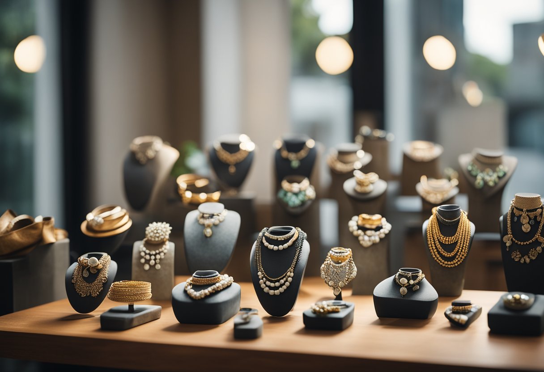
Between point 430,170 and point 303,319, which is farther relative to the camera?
point 430,170

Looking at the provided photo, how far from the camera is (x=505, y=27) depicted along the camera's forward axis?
12.7 ft

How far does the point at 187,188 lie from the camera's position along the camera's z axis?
114 inches

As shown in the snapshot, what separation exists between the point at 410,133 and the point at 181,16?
201cm

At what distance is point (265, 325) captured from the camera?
2018mm

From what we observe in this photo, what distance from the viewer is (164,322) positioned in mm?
2111

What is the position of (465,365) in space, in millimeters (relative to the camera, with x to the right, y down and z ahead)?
(554, 517, 1603)

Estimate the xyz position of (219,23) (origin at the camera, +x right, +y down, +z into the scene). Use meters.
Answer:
(-0.42, -1.28, 4.41)

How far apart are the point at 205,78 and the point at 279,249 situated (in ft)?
8.48

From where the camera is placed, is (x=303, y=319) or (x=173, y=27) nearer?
(x=303, y=319)

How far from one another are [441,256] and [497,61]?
7.13 feet

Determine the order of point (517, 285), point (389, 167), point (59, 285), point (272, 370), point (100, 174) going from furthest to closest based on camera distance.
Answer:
1. point (100, 174)
2. point (389, 167)
3. point (59, 285)
4. point (517, 285)
5. point (272, 370)

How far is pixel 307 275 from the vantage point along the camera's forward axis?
2877 millimetres

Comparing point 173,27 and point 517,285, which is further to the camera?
point 173,27

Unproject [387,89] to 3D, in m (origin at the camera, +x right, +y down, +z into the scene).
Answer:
(0.85, -0.71, 4.10)

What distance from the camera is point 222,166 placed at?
301cm

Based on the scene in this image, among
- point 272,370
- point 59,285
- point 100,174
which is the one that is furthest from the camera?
point 100,174

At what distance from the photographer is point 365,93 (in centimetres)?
410

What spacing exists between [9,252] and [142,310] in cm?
75

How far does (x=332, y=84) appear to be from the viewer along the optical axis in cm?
435

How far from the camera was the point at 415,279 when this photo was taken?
2053 millimetres

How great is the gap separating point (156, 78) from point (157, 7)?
22.1 inches

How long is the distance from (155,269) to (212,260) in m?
0.25
